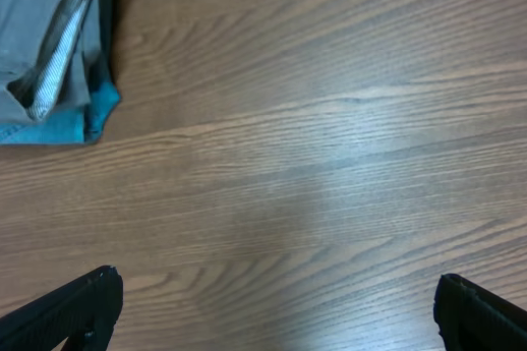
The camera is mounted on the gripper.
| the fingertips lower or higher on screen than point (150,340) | higher |
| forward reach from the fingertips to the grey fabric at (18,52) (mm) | 224 |
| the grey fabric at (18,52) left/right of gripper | left |
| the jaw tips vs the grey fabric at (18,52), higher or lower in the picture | lower |
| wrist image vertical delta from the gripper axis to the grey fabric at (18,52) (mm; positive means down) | -38 |
